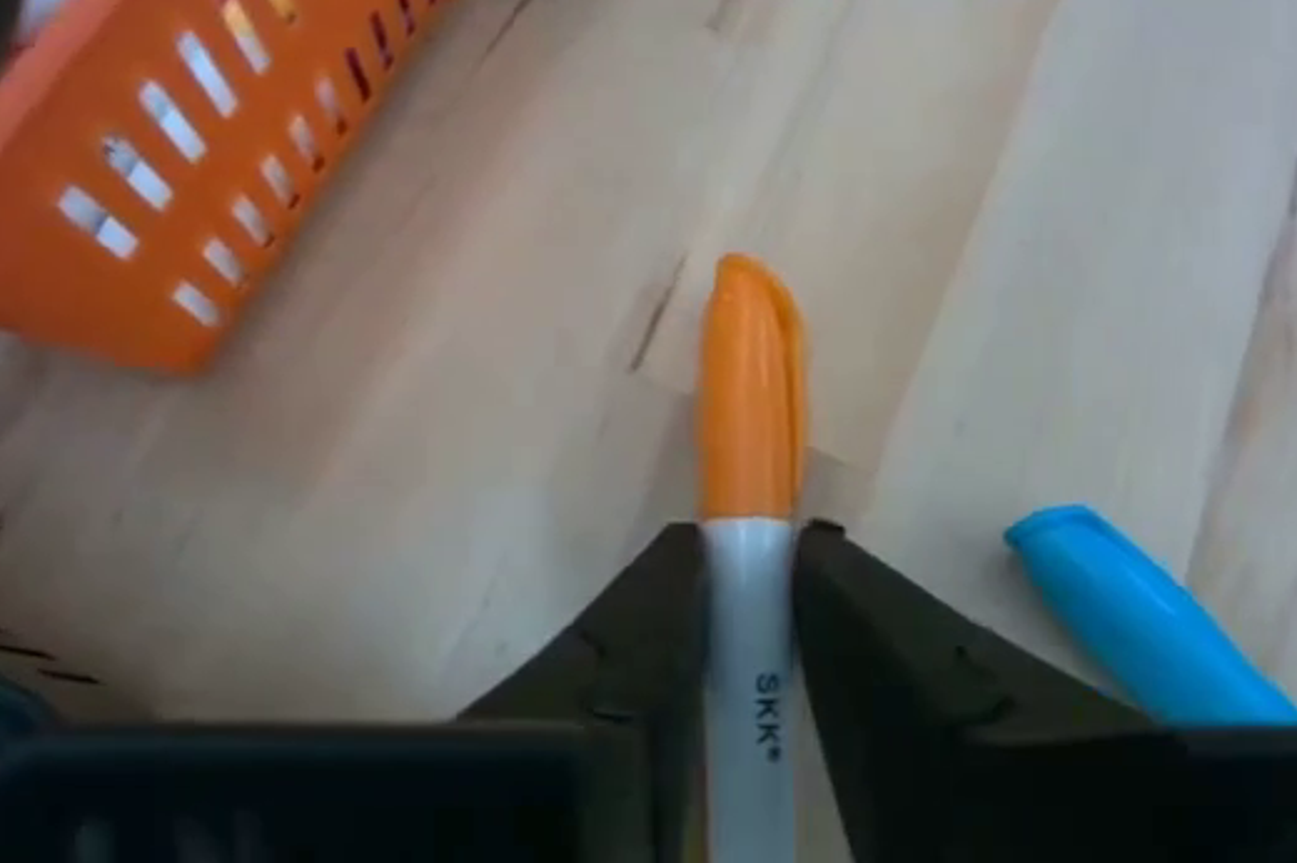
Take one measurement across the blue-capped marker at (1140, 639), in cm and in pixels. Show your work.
Physical size ≈ 1.5 cm
Edges: (1106, 674), (1189, 591)
Size in the image = √((1189 − 1106)² + (674 − 591)²) = 117 px
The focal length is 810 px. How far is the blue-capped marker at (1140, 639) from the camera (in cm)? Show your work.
Distance = focal length × physical size ÷ size in the image = 810 × 1.5 ÷ 117 = 10.4 cm
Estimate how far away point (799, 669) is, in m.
0.100
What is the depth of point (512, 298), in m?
0.127
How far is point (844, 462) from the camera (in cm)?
11.7
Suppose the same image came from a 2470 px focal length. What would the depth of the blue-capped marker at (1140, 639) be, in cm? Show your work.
Distance = focal length × physical size ÷ size in the image = 2470 × 1.5 ÷ 117 = 31.7 cm
